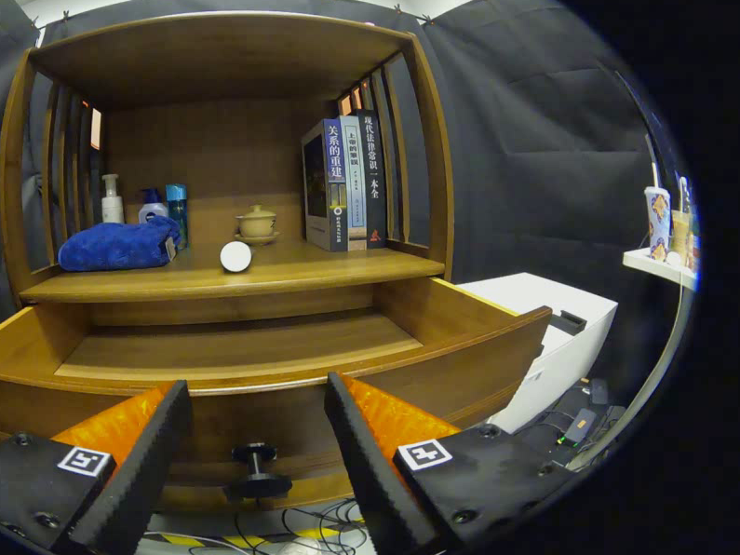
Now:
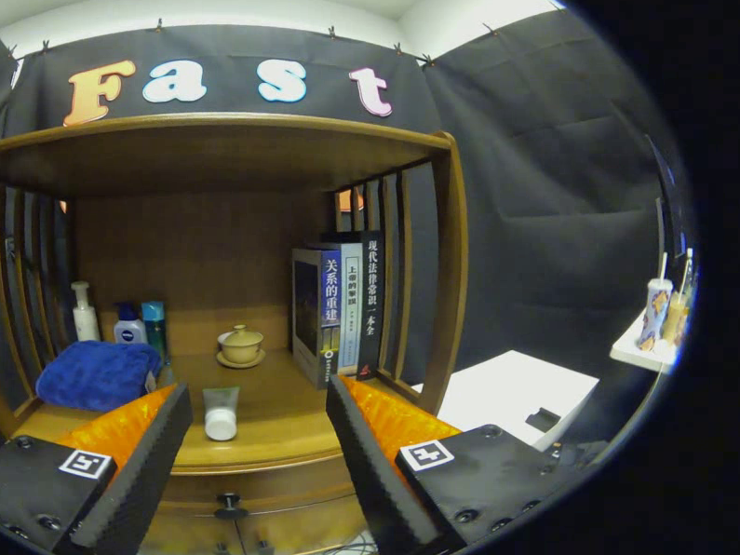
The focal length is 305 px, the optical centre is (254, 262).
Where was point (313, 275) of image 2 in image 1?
[318, 145]
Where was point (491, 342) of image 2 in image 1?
[504, 265]
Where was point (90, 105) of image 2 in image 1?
hidden
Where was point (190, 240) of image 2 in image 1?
[210, 138]
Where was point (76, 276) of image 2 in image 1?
[107, 172]
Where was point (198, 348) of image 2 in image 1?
[217, 236]
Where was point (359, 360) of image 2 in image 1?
[368, 223]
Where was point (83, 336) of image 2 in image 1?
[108, 219]
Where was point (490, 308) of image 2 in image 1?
[503, 238]
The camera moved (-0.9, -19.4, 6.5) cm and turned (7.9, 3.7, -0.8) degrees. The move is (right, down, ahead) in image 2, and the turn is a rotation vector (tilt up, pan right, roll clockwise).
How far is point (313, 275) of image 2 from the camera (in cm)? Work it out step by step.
In image 1: (318, 145)
Lens distortion: too large to triangulate
Depth ≈ 49.1 cm
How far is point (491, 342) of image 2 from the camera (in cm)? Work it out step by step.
In image 1: (504, 265)
Lens distortion: too large to triangulate
Depth ≈ 98.1 cm
